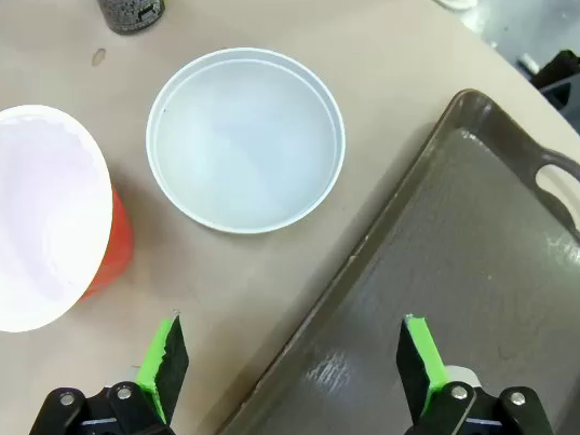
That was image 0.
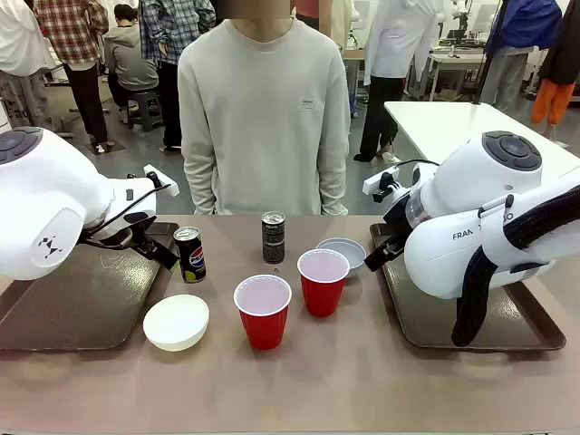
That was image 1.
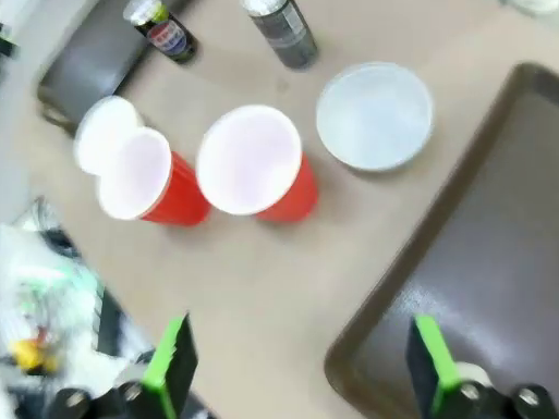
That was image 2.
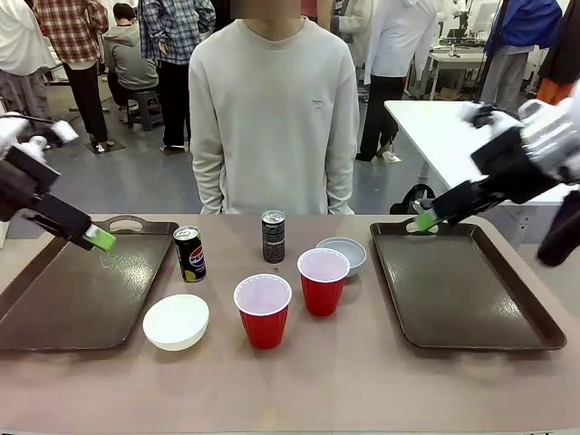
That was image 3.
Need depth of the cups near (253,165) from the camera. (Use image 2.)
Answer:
The depth is 0.358m.
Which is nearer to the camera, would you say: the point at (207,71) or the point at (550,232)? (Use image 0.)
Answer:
Going with the point at (207,71).
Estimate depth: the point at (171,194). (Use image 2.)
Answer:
Looks like 0.388m.
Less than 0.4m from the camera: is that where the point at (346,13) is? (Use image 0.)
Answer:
Yep.
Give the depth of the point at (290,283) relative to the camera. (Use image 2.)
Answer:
I'd estimate 0.409m.
